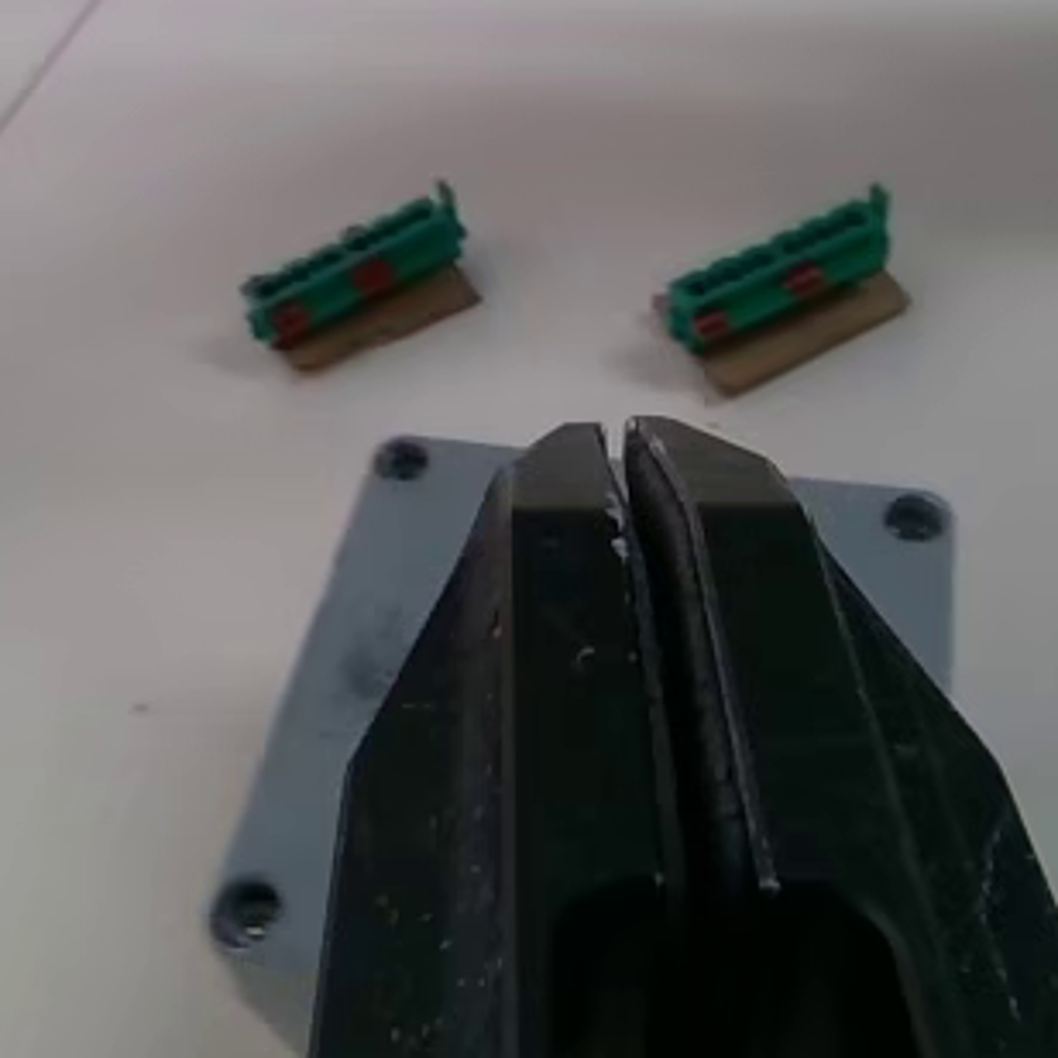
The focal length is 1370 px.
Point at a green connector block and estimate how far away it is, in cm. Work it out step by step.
Location: (833, 252)
Endpoints: (667, 327), (889, 225)
Span in pixels = √((889 - 667)² + (327 - 225)²) = 244 px
Physical span ≈ 4.9 cm
Distance from the camera = focal length × physical span / span in pixels = 1370 × 4.9 / 244 = 27.5 cm
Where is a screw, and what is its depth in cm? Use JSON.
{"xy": [915, 516], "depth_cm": 17.3}
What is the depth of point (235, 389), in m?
0.279
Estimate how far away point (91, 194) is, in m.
0.328
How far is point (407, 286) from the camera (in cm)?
28.8
